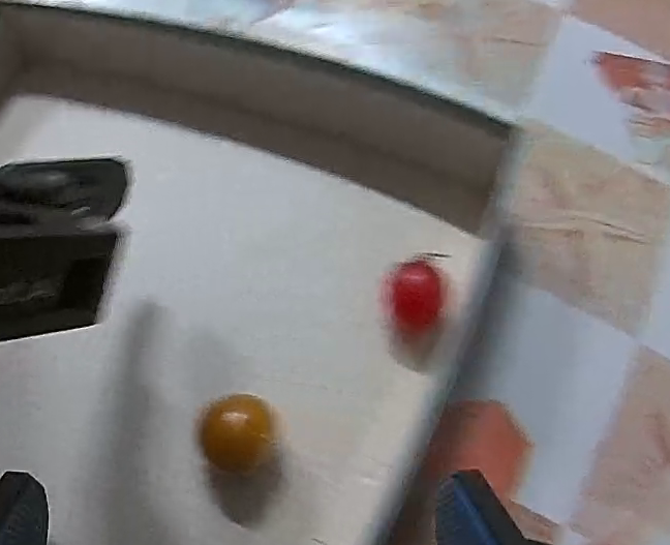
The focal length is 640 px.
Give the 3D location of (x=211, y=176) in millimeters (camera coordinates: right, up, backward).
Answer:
(-42, 33, -215)

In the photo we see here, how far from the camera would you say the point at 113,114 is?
229 mm

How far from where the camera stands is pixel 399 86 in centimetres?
19.1

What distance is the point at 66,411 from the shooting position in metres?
0.181

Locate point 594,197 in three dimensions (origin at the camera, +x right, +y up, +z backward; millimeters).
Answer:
(92, 27, -212)

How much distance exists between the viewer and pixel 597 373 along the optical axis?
18.7 centimetres

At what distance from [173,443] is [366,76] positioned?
12.7cm

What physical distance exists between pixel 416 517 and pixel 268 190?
0.115 m

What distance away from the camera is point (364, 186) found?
0.212m

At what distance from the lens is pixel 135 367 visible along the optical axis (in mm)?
187

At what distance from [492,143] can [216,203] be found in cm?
9.2

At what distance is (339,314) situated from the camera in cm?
19.4

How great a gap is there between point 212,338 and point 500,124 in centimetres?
10.9

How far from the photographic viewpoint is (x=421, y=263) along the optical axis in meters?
0.184

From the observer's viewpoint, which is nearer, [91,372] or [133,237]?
[91,372]

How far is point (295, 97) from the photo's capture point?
8.34 inches

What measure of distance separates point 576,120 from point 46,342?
8.08 inches

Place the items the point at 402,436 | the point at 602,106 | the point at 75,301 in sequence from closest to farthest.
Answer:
the point at 75,301 < the point at 402,436 < the point at 602,106

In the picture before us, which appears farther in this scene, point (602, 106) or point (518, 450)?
point (602, 106)

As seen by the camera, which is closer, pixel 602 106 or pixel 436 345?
pixel 436 345

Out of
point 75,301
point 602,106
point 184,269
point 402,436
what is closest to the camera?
point 75,301

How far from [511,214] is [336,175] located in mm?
61

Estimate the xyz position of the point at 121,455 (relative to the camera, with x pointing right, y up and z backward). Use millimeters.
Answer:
(-63, -54, -175)
